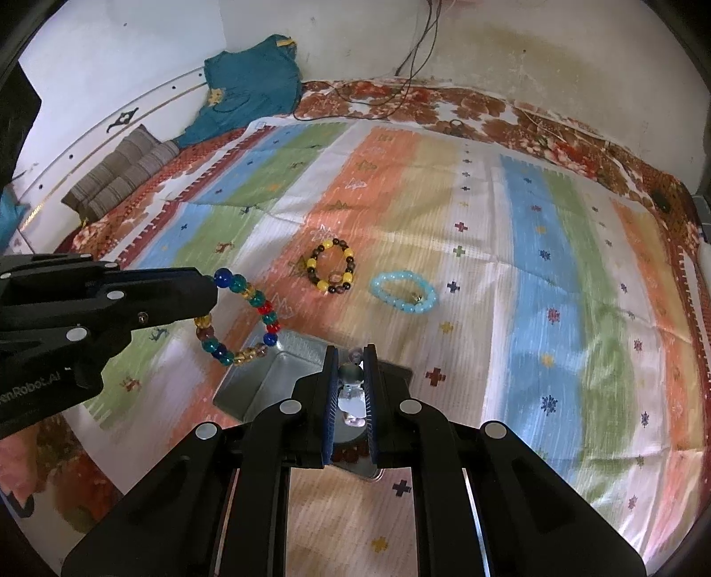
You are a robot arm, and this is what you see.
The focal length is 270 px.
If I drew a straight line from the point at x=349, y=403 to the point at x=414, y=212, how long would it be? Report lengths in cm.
34.2cm
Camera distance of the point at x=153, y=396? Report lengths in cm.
23.5cm
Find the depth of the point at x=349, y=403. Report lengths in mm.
119mm
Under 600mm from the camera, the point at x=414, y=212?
yes
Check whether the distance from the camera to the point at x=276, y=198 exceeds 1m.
no
